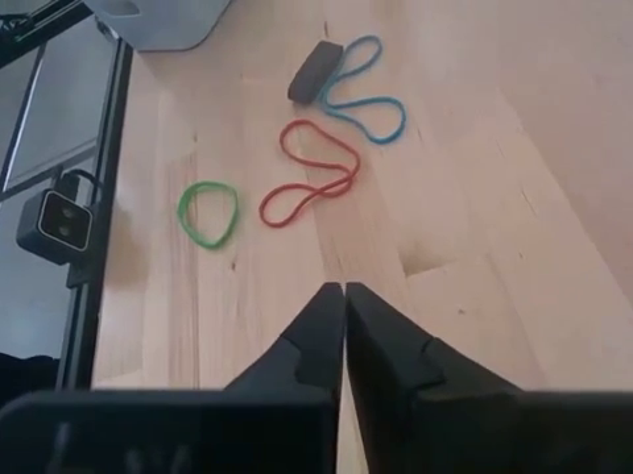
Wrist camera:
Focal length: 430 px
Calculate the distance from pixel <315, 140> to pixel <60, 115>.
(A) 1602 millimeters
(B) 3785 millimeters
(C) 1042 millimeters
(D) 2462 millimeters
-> D
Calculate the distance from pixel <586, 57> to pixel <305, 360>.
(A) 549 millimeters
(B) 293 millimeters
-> B
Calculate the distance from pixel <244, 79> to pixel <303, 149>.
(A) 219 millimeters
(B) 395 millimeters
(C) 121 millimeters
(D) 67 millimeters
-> C
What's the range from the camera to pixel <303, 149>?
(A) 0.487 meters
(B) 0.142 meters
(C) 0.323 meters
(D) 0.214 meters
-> C
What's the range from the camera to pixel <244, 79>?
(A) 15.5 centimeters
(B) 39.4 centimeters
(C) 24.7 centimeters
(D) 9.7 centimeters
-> B
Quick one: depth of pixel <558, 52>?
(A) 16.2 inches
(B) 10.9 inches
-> B
